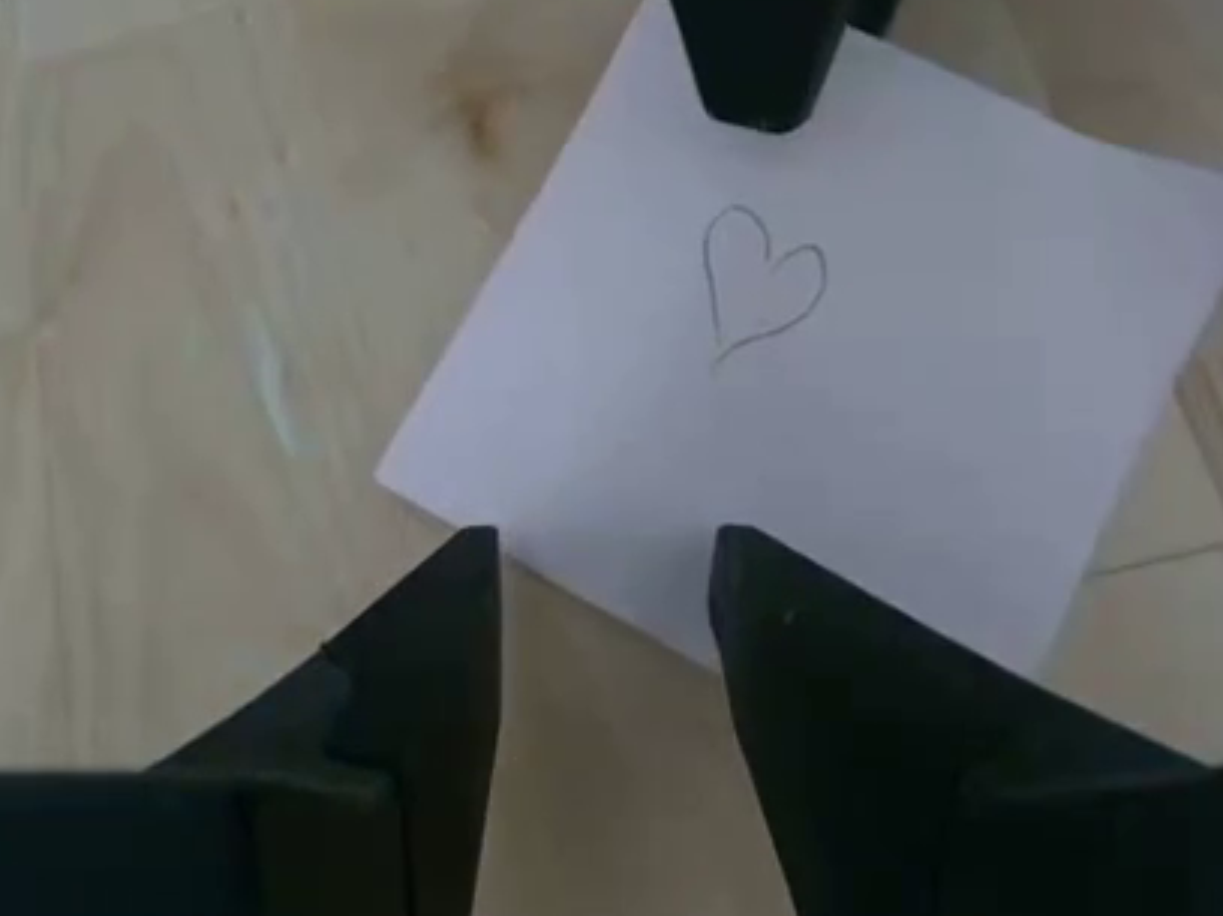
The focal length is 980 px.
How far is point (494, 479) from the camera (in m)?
0.108
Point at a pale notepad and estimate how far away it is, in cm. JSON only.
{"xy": [827, 334], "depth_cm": 10.6}
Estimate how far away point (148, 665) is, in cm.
10.9
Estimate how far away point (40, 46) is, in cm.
13.0
